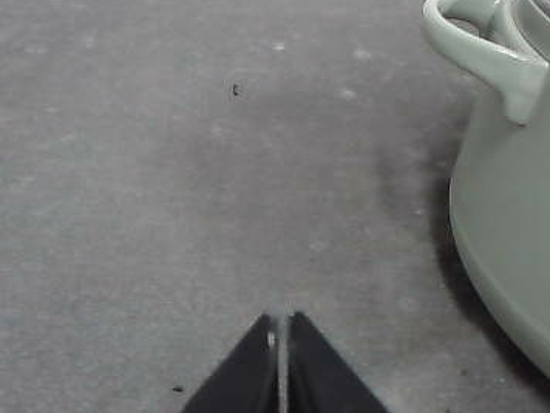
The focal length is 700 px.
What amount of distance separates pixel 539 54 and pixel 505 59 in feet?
0.039

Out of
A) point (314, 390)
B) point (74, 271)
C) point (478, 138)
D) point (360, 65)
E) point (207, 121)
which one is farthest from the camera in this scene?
point (360, 65)

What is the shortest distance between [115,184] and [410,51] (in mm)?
292

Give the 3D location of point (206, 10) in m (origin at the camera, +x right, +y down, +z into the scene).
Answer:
(-0.058, -0.166, 0.587)

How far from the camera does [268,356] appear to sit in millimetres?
94

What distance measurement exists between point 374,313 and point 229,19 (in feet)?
1.131

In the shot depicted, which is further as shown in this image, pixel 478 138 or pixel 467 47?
pixel 478 138

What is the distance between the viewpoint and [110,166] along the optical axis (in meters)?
0.379

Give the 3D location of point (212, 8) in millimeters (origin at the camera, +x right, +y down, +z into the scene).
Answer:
(-53, -169, 591)

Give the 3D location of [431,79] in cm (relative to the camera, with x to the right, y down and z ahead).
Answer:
(11.7, -9.4, 51.5)

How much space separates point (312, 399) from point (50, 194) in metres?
0.294

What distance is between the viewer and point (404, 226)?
0.360 m

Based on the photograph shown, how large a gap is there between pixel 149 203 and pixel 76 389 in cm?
11.7

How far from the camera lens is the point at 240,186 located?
376 millimetres

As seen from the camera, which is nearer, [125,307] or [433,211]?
[125,307]

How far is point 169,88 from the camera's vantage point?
1.512 feet

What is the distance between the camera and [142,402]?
10.17 inches

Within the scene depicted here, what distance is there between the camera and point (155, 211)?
35.1 centimetres

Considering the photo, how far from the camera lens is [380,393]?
271 mm

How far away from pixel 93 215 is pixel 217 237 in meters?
0.061

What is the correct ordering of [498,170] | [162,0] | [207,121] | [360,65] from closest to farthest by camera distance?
[498,170] → [207,121] → [360,65] → [162,0]

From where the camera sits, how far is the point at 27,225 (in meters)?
0.332

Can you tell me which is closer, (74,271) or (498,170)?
(498,170)
